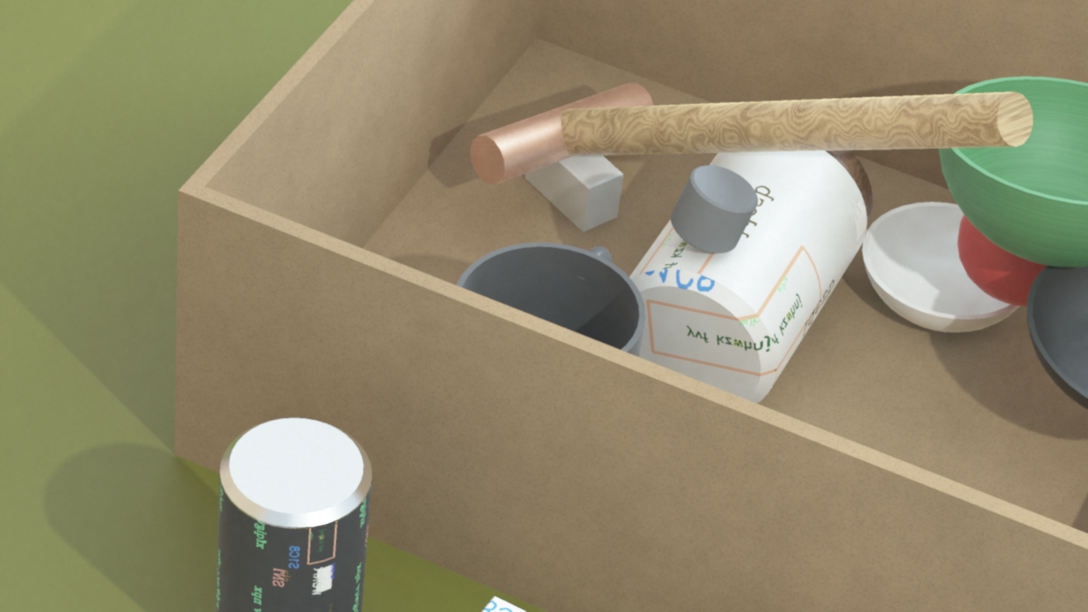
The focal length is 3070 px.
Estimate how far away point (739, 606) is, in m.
1.387
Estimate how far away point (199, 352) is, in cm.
144.7
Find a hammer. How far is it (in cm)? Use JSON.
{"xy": [748, 127], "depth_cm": 151.4}
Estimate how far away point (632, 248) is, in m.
1.640
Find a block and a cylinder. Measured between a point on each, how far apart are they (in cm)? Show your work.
Block: pixel (581, 189), depth ≈ 162.9 cm
Cylinder: pixel (713, 209), depth ≈ 148.2 cm
Offset in the image plane ≈ 6.4 cm
Depth offset = 162.9 − 148.2 = 14.7 cm
Straight-line distance = √(offset in the image plane² + depth offset²) = √(6.4² + 14.7²) = 16.0 cm
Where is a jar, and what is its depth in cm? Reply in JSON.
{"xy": [760, 280], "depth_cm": 150.5}
